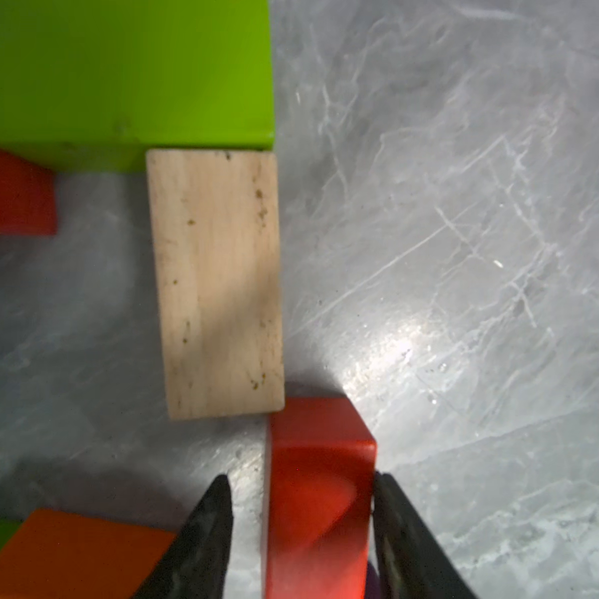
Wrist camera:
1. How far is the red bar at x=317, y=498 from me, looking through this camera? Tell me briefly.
About 86 millimetres.
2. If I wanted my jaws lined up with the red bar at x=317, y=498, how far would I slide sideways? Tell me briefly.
Best guess: 1 millimetre to the right.
